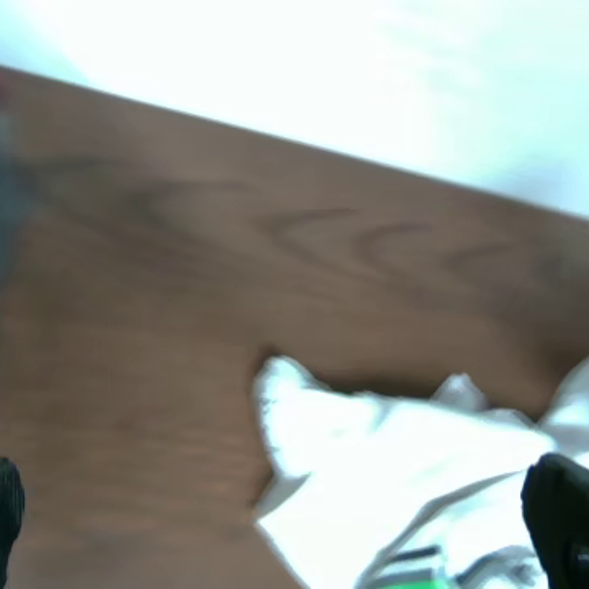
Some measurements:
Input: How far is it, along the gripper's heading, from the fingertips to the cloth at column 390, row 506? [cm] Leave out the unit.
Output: 18.1
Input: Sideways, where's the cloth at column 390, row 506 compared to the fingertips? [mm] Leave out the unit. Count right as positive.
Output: +76
